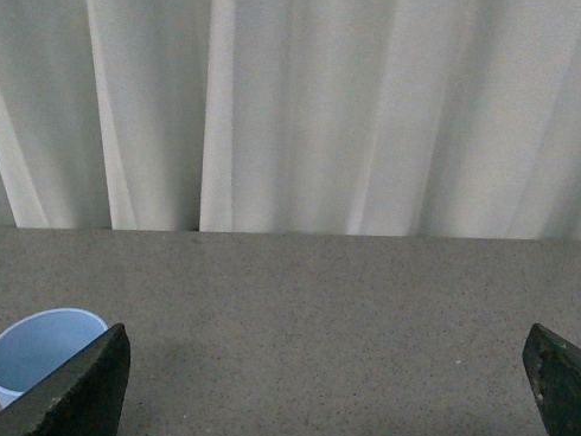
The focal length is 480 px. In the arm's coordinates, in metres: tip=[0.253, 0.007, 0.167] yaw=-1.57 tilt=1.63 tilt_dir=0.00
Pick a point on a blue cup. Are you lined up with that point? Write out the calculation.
Blue cup: at (39, 352)
Spot straight below the gripper: below the picture
Gap right in the picture ~ -0.177 m
Gap up in the picture ~ 0.189 m
Picture right, in the arm's axes = (cos(yaw), sin(yaw)) = (cos(-1.57), sin(-1.57)) = (0.001, -1.000)
Picture up, in the arm's axes = (-sin(yaw), cos(yaw)) = (1.000, 0.001)
Move = gap right * picture right + gap up * picture up = -0.177 * (0.001, -1.000) + 0.189 * (1.000, 0.001) = (0.189, 0.177) m
New position = tip + move = (0.253, 0.007) + (0.189, 0.177) = (0.442, 0.184) m
Length of the move = sqrt(0.189**2 + 0.177**2) = 0.259 m
Lined up (within 0.02 m)? 0.259 >= 0.02, so no
